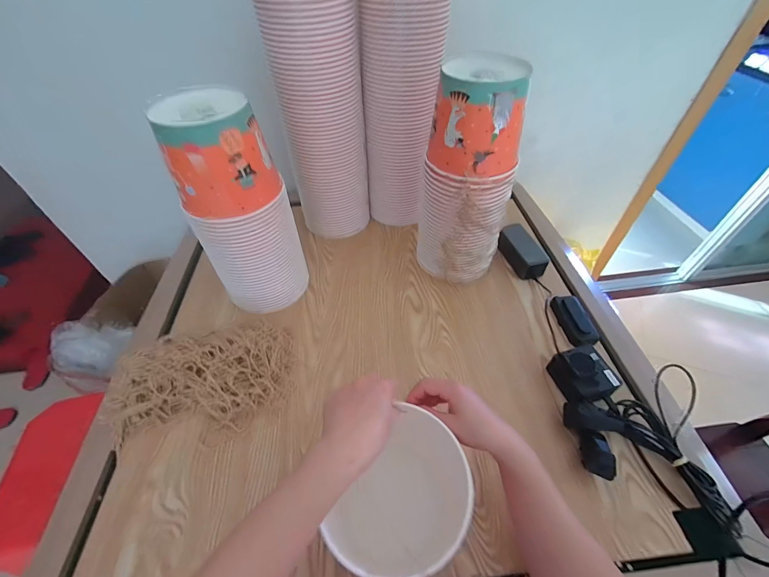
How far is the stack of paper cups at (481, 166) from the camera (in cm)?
60.1
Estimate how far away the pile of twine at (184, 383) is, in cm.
53.9
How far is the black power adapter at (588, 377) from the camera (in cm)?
52.9
